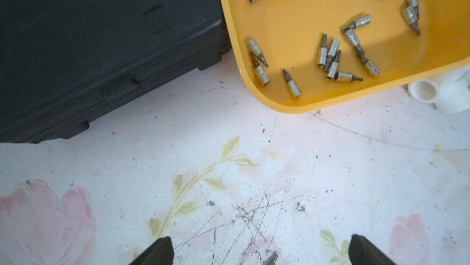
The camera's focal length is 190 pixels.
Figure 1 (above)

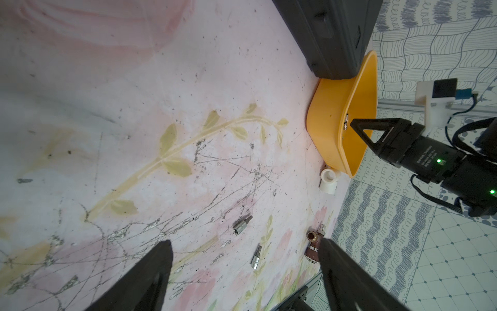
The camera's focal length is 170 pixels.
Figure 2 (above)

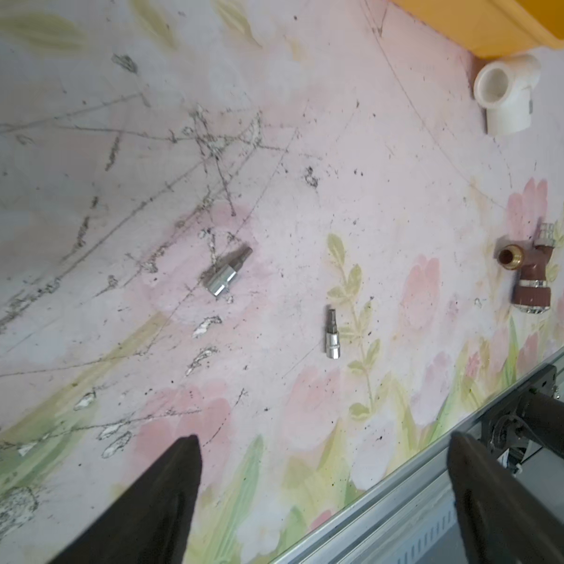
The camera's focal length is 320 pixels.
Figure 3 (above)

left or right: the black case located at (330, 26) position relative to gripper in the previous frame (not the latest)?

right

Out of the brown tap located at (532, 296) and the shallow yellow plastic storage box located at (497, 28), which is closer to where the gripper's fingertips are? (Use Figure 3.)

shallow yellow plastic storage box

